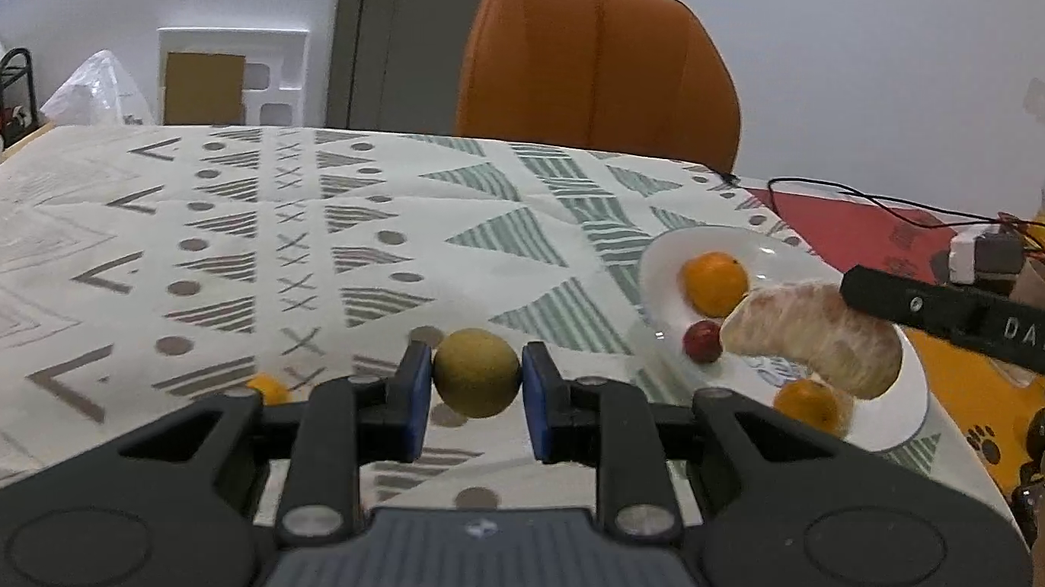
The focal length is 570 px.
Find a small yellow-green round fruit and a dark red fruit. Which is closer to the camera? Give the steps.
Small yellow-green round fruit: pixel (474, 363), depth ≈ 13.0 cm
Dark red fruit: pixel (703, 346), depth ≈ 29.5 cm
Depths: 13.0 < 29.5
Answer: small yellow-green round fruit
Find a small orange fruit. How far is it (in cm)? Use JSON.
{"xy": [711, 281], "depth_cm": 33.2}
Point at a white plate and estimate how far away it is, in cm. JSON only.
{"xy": [885, 422], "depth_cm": 24.8}
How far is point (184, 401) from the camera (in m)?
0.215
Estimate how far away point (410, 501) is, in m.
0.204
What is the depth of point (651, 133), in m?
0.852
